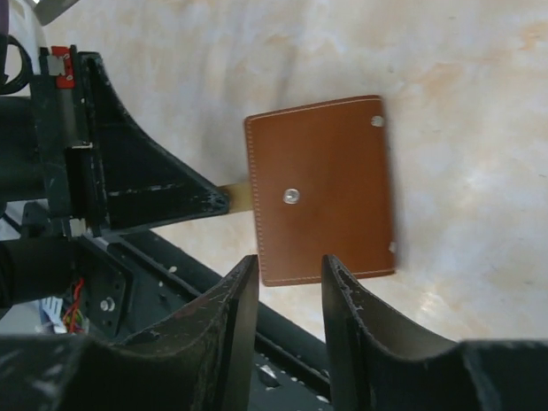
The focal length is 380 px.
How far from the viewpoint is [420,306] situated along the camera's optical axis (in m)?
0.217

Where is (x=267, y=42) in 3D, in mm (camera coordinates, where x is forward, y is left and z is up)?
(270, 4, 114)

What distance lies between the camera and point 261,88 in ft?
0.900

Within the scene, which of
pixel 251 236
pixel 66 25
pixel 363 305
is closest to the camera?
pixel 363 305

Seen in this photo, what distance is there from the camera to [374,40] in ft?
0.740

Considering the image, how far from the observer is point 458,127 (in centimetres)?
20.1

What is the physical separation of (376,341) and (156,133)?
1.017 ft

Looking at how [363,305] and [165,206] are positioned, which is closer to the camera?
[363,305]

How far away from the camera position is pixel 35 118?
191 millimetres

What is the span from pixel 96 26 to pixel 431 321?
1.299ft

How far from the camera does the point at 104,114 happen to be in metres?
0.214

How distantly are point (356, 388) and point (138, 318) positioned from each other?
0.339 metres

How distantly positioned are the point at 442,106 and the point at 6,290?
37.7 cm

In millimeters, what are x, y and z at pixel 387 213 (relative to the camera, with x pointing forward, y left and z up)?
(218, -66, -4)

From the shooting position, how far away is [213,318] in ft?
0.278

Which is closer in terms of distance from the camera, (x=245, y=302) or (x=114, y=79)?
(x=245, y=302)

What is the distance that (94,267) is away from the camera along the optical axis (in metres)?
0.388

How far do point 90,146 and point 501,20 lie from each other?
0.223m

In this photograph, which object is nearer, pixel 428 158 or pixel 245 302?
pixel 245 302

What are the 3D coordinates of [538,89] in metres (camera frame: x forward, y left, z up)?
(0.179, -0.131, 0.057)

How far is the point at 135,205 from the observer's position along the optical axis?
9.11 inches

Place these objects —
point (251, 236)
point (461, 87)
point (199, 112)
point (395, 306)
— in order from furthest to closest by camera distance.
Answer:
point (199, 112) > point (251, 236) > point (395, 306) > point (461, 87)

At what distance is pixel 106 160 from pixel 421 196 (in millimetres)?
178
